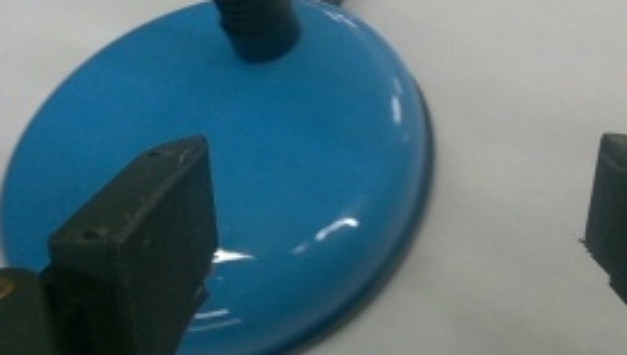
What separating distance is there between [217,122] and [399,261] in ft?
0.226

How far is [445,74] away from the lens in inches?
7.34

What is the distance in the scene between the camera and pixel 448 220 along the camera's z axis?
15.5 centimetres

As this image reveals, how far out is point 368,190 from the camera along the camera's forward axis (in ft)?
0.467

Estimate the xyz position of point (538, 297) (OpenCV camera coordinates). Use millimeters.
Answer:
(60, 32, 136)

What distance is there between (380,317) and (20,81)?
189 mm

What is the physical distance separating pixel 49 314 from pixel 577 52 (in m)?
0.178

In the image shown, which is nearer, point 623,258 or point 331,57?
point 623,258

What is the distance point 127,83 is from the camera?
183 millimetres

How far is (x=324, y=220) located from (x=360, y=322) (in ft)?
0.100

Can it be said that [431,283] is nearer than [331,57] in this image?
Yes

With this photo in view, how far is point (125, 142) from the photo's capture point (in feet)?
0.553

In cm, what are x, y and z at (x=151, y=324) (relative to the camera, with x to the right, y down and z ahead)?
(-2.2, 2.0, 7.6)

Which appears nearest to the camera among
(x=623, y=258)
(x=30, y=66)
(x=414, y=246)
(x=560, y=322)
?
(x=623, y=258)

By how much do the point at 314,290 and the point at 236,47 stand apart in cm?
8.5

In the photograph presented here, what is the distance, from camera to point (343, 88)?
16.2 cm

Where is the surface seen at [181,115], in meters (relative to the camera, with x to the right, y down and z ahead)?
(-0.041, -0.019, 0.169)

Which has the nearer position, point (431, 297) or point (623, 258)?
point (623, 258)

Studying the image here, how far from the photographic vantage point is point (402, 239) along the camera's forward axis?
14.8 centimetres

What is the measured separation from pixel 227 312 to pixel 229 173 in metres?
0.040

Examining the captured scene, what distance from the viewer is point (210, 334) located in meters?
0.134

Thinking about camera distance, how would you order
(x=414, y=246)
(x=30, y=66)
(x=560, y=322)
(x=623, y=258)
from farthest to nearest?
(x=30, y=66), (x=414, y=246), (x=560, y=322), (x=623, y=258)

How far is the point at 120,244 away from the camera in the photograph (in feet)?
0.227
